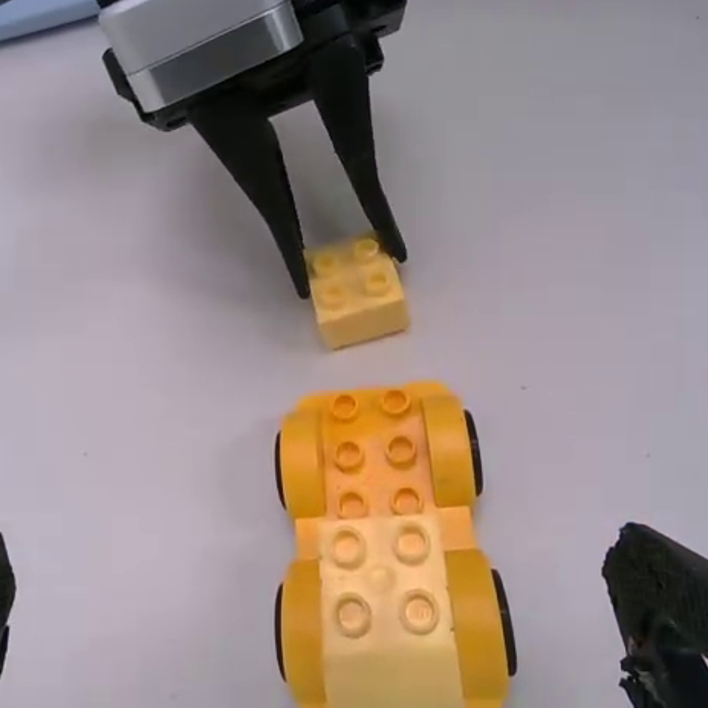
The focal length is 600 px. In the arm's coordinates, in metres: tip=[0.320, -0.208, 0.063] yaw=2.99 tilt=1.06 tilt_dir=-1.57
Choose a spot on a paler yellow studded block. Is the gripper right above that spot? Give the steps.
Paler yellow studded block: pixel (387, 580)
Spot straight below the gripper: (363, 622)
Error right in the picture ≈ 0.007 m
Error up in the picture ≈ 0.009 m
Picture right, in the arm's axes = (cos(yaw), sin(yaw)) = (cos(2.99), sin(2.99)) = (-0.989, 0.151)
Picture up, in the arm's axes = (-sin(yaw), cos(yaw)) = (-0.151, -0.989)
Move = error right × picture right + error up × picture up = 0.007 × (-0.989, 0.151) + 0.009 × (-0.151, -0.989) = (-0.008, -0.008) m
New position = tip + move = (0.320, -0.208) + (-0.008, -0.008) = (0.312, -0.216) m
Length of the move = √((-0.008)² + (-0.008)²) = 0.011 m
Lined up (within 0.02 m)? 0.011 < 0.02, so yes
